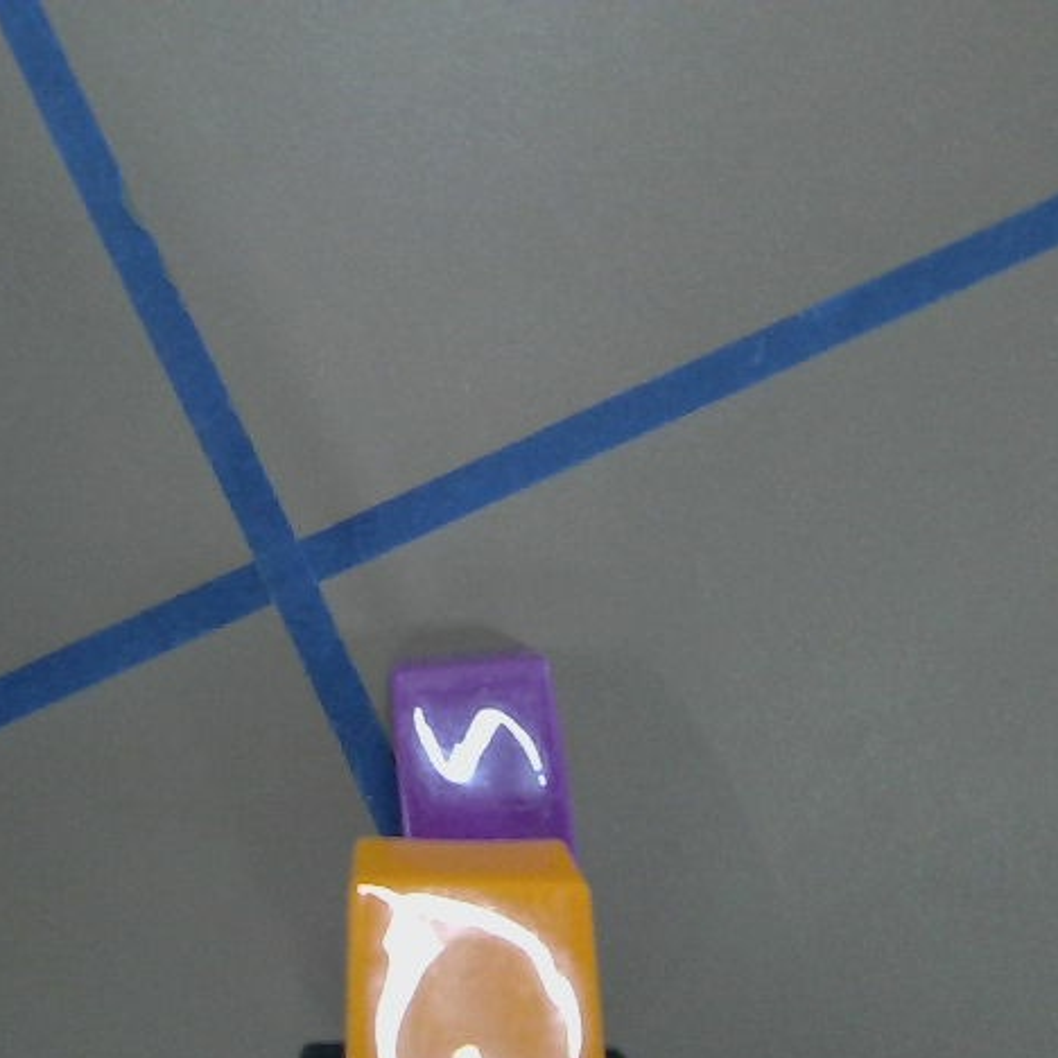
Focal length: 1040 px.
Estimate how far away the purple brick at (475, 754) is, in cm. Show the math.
Physical size ≈ 3.1 cm
Opposite edges: (397, 762), (563, 746)
Size in the image = √((563 − 397)² + (762 − 746)²) = 167 px
Distance = focal length × physical size ÷ size in the image = 1040 × 3.1 ÷ 167 = 19.3 cm
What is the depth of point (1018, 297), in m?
0.221
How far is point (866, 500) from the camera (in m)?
0.221
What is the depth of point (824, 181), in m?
0.221
